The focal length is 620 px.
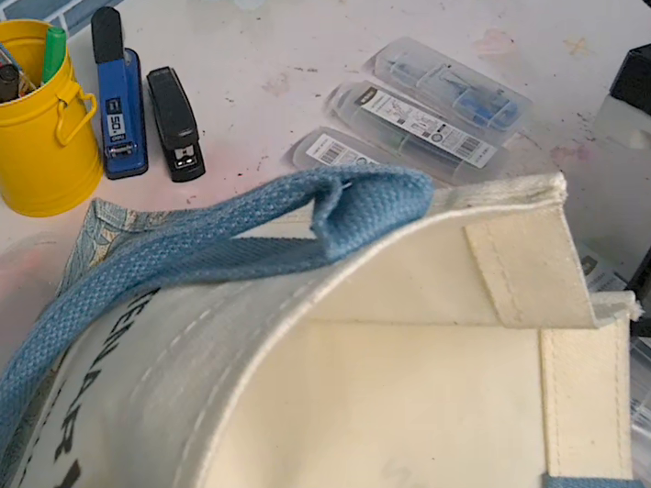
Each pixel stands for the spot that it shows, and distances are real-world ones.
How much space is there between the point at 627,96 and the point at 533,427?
20.3 cm

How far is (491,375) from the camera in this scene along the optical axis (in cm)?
25.6

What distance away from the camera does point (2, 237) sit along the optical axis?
455mm

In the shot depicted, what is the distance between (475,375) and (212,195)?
0.287 meters

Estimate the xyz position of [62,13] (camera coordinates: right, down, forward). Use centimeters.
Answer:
(-27.7, -22.8, 59.3)

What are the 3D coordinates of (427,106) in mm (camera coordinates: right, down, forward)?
(80, -110, 554)

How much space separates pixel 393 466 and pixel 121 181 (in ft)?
1.099

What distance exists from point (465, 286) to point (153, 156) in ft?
1.135

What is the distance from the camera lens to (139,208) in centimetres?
47.6

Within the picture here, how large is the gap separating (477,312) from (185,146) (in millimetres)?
297

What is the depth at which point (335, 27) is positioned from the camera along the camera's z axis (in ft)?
2.018

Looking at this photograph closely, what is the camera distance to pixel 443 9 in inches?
25.11

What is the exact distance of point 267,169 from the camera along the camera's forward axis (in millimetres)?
507

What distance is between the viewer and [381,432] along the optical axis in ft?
0.807

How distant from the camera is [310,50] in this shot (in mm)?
592

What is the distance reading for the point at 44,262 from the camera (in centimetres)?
44.6

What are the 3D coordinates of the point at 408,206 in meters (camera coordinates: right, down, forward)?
(0.016, -0.008, 0.138)
